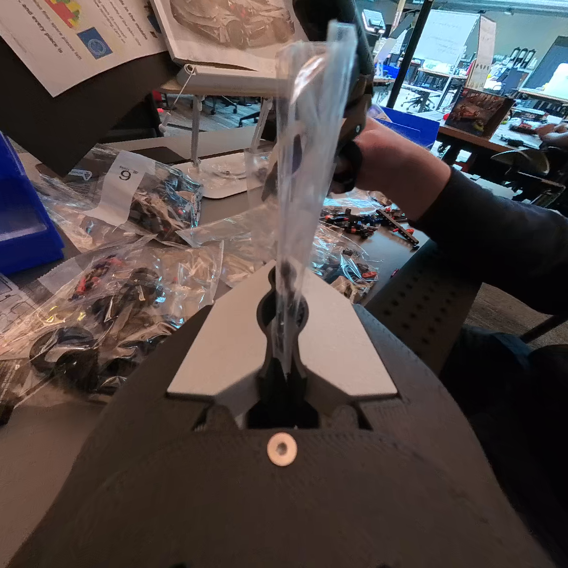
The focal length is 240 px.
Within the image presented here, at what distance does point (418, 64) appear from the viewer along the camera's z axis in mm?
4460

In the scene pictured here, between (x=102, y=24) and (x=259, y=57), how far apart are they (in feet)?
0.72

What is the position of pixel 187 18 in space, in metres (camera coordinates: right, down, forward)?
(-0.133, -0.367, 0.329)

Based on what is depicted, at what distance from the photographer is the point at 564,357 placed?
0.912 ft

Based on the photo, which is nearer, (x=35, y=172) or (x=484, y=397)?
(x=484, y=397)

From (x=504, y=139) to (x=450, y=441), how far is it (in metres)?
2.15

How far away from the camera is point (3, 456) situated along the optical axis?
0.17 m

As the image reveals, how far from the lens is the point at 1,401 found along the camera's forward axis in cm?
17.9

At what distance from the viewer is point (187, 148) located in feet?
1.96

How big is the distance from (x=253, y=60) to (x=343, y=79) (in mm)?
458

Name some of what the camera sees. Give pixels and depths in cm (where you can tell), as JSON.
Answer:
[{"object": "stretched clear bag", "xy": [310, 147]}, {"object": "bench", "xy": [37, 455], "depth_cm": 17.1}]

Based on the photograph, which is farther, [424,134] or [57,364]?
[424,134]

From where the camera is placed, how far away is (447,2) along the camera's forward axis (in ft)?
14.03

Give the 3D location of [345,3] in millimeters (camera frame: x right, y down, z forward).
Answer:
(50, -231, 196)

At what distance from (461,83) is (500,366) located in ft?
21.00

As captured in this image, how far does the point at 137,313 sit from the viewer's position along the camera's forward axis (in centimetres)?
22.8

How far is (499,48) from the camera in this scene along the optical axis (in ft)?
14.98

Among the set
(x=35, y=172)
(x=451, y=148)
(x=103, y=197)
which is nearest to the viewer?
(x=103, y=197)
